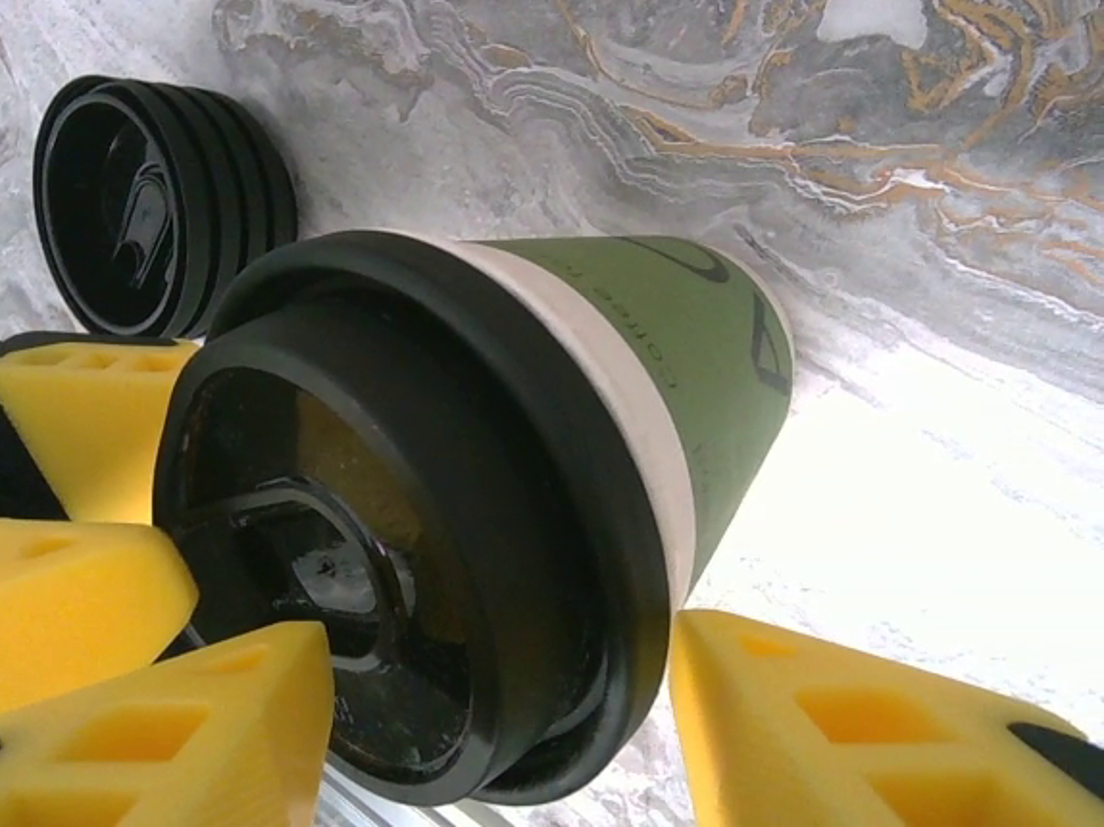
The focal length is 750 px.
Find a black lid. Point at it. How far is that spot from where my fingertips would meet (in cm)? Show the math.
Where the fingertips would meet: pixel (499, 650), depth ≈ 9.3 cm
Black lid: pixel (393, 462), depth ≈ 8.2 cm
Ahead = object depth - fingertip depth = 8.2 - 9.3 = -1.1 cm
Right of the fingertips ≈ -1.2 cm
Down from the fingertips ≈ -2.5 cm
Distance = sqrt(ahead^2 + right^2 + down^2) = sqrt((-1.1)^2 + (-1.2)^2 + (-2.5)^2) = 3.0 cm
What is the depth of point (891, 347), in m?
0.171
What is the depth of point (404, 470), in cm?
8.1
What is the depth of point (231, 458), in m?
0.113
